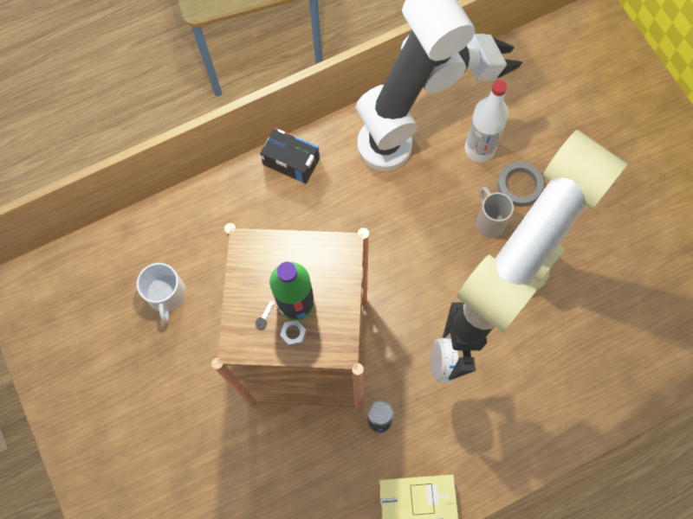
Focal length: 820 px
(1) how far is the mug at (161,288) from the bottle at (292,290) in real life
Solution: 0.73 metres
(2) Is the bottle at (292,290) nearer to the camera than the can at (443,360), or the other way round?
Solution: the bottle
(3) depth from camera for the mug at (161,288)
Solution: 1.91 metres
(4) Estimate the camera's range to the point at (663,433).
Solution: 2.55 metres
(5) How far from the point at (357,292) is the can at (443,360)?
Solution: 0.26 metres
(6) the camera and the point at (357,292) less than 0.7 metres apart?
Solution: no
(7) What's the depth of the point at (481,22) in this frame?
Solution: 2.13 metres
